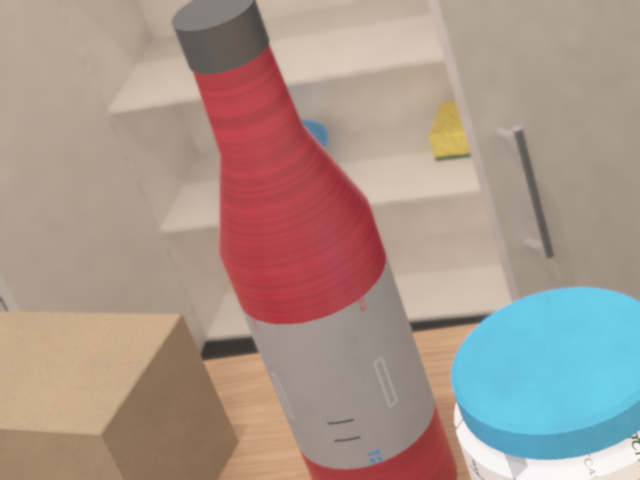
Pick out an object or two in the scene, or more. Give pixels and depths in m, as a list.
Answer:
- bottle (309, 266): 0.504 m

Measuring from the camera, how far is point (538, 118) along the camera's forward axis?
1.446 meters

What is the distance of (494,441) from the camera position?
0.447m

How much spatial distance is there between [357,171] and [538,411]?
5.005ft

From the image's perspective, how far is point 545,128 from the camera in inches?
57.36

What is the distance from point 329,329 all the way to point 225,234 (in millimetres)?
52

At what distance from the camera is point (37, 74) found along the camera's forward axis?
1711 mm

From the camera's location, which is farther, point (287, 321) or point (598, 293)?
point (287, 321)

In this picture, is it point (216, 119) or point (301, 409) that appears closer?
point (216, 119)

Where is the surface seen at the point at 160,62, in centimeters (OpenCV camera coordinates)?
(-22.3, -24.8, 195.8)

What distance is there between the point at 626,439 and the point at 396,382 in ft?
0.407

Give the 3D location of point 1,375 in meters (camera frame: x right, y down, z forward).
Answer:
(-0.140, 0.059, 0.615)

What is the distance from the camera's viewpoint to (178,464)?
609 millimetres

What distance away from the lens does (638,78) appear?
60.71 inches

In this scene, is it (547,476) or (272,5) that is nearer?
(547,476)

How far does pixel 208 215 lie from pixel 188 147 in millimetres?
169

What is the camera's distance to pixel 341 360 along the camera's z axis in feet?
1.731

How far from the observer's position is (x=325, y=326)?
20.42 inches
